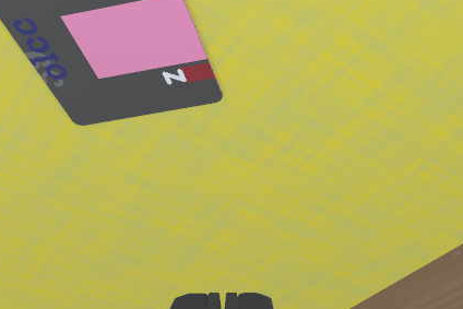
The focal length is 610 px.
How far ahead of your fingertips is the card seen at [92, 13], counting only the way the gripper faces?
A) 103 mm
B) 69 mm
A) 103 mm
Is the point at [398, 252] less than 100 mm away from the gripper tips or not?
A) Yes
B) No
B) No
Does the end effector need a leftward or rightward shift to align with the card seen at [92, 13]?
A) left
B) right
A) left
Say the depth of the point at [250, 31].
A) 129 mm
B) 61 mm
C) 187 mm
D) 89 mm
C) 187 mm
